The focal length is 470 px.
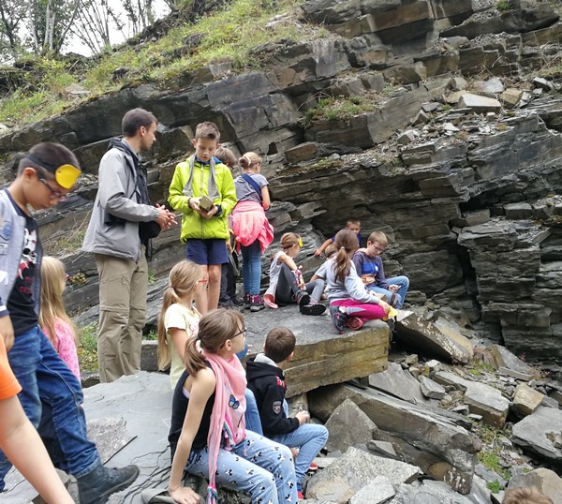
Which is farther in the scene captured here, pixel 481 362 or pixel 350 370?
pixel 481 362

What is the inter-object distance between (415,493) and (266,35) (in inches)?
448

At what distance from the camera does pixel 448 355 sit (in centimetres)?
840

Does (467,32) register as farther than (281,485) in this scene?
Yes

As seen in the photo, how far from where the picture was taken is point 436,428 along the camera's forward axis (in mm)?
5707

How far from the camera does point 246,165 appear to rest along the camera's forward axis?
7.10 meters

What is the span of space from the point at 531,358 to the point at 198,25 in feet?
44.3

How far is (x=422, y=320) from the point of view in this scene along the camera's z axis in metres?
8.17

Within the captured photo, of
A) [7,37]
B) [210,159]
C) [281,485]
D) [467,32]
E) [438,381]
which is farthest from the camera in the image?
[7,37]

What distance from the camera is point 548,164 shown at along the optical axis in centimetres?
1016

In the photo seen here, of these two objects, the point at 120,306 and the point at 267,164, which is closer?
the point at 120,306

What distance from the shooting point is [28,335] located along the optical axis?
2514 mm

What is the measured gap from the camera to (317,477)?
168 inches

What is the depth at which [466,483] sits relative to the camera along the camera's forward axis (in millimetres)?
5332

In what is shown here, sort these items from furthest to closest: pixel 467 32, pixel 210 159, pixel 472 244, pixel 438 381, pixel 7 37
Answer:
pixel 7 37 → pixel 467 32 → pixel 472 244 → pixel 438 381 → pixel 210 159

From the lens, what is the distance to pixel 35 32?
20.1 m

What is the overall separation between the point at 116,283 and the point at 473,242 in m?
7.83

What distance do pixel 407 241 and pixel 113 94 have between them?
7433 mm

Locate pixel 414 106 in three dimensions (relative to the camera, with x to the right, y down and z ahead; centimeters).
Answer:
(328, -358, 1151)

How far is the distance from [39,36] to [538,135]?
66.5ft

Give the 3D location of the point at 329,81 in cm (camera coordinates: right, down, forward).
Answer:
(119, -421, 1153)

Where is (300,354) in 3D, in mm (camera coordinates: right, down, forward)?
(237, 1266, 5777)

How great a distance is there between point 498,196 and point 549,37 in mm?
5405
